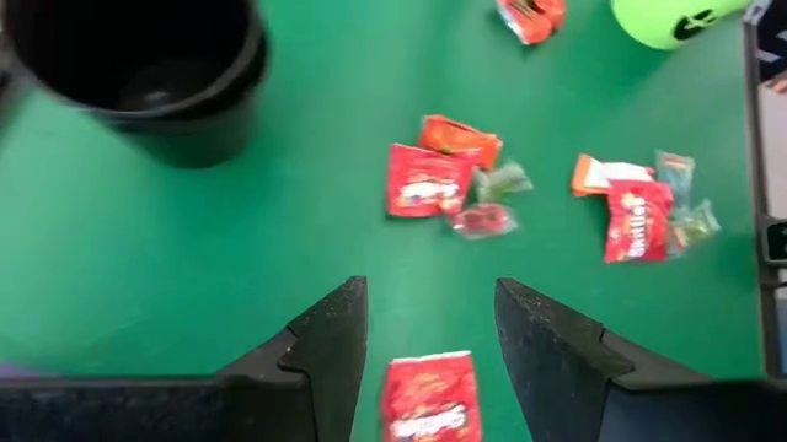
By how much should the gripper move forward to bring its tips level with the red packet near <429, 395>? 15.3 centimeters
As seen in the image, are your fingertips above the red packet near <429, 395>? yes
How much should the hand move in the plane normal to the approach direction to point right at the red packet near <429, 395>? right by 1.5 centimeters and down by 18.0 centimeters
